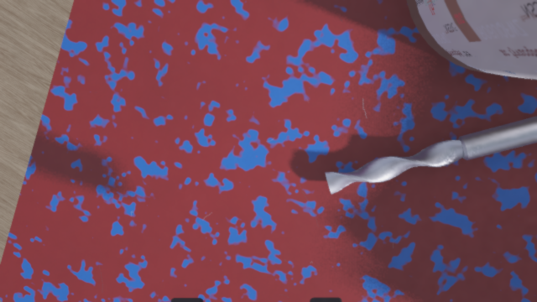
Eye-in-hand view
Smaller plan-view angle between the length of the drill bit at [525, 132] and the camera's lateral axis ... 18°
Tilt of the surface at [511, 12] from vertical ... 0°
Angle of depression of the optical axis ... 75°
